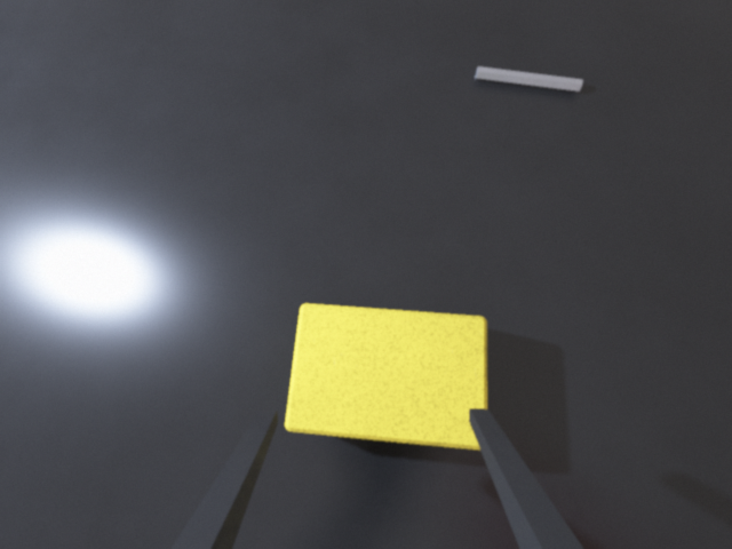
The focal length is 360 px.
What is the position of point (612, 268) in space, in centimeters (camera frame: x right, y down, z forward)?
(15.3, -0.4, 22.1)

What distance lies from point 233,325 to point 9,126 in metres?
0.24

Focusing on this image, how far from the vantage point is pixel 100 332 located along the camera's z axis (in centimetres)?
22.7

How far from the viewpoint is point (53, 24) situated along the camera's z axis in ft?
0.97

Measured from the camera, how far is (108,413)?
214mm

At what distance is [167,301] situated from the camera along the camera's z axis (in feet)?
0.76

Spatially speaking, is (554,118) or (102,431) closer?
(102,431)

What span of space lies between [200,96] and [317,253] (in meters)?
0.16

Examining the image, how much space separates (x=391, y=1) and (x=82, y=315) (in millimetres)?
322

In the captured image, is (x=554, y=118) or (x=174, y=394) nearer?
(x=174, y=394)

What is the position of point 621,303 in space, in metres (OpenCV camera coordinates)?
(0.154, 0.018, 0.216)

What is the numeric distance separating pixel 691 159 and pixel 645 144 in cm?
3.0

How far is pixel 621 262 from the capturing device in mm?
222

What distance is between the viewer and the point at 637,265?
221 mm

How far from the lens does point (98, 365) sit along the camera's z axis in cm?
22.2

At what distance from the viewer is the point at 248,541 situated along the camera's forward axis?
0.19 meters

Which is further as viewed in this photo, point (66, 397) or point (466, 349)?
point (66, 397)
